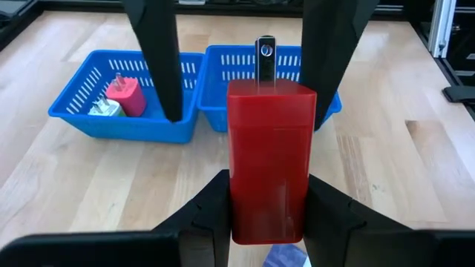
I'd like to know the width of the red charger near column 124, row 90.
About 33 millimetres
Need the red charger near column 124, row 90's length.
About 49 millimetres
Checking: how far is the red charger near column 124, row 90 from my camera right now?
About 284 millimetres
